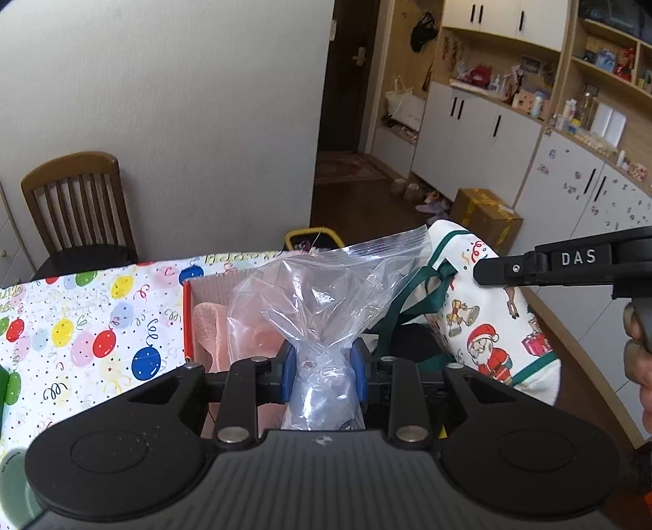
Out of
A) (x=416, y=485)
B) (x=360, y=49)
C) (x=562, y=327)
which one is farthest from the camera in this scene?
(x=360, y=49)

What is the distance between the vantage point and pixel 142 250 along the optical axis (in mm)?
1077

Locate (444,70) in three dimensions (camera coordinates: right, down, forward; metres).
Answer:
(0.914, -1.526, 1.814)

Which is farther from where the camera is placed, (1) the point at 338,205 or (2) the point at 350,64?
(2) the point at 350,64

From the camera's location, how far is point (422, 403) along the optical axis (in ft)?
0.236

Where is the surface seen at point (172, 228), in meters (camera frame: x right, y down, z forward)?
(-0.590, -0.171, 1.079)

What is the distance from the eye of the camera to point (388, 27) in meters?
2.008

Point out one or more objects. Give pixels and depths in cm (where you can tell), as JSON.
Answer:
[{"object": "clear zip bag", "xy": [326, 293]}, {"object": "red-edged box", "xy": [187, 318], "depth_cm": 23.1}]

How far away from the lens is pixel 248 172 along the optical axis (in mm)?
1073

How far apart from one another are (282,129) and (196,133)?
0.308 metres

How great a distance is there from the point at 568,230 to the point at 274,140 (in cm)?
149.2

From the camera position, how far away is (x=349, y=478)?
4.7 cm

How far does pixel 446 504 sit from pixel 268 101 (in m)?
1.101

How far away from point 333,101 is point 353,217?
1314mm

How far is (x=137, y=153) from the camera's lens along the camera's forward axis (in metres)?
0.838

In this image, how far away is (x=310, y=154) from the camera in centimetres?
112.5

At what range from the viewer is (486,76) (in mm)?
1676

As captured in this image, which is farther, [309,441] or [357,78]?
[357,78]
